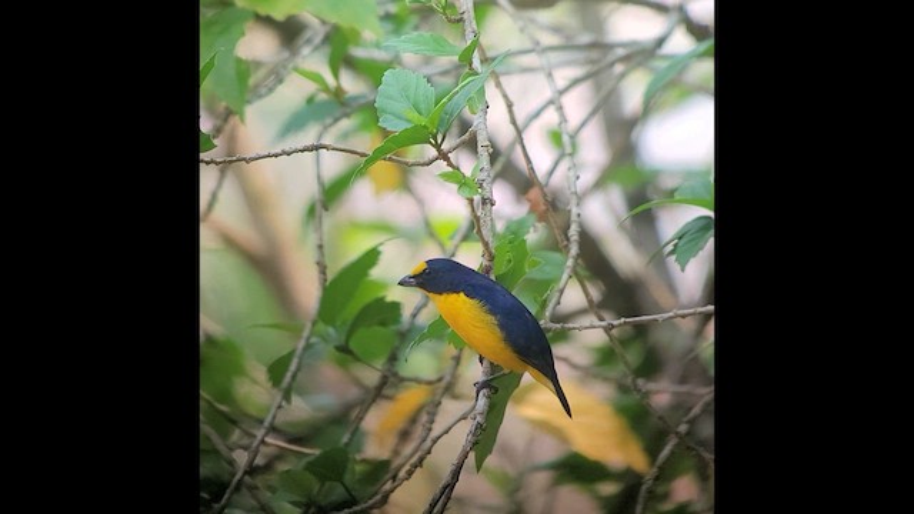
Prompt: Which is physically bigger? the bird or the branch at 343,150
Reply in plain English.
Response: When the bird is compared to the branch at 343,150, the one with the greater longest dimension is the branch.

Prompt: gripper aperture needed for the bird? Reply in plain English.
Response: Measured across, the bird comes to 34 mm.

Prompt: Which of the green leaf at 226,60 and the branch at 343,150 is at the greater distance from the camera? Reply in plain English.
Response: In this photo, of the green leaf at 226,60 and the branch at 343,150, the more distant one is the green leaf.

